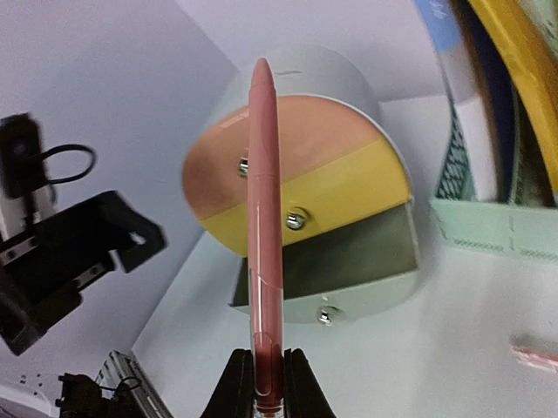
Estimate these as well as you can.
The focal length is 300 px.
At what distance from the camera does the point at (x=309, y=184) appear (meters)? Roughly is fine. Looks like 0.27m.
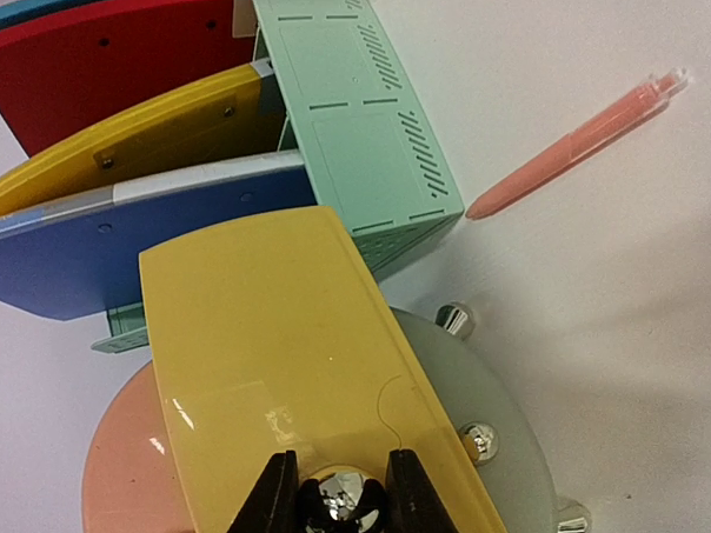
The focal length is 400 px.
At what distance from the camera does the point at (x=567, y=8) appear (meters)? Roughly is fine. Looks like 0.13m.
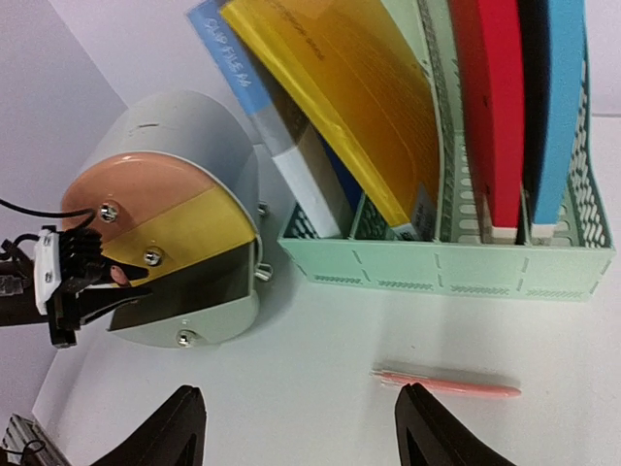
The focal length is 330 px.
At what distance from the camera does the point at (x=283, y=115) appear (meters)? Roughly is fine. Looks like 0.24m.
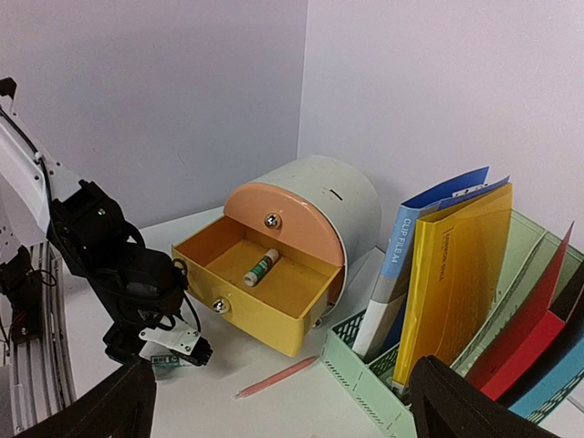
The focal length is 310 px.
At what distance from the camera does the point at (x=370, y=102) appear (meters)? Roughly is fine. Looks like 0.68m.
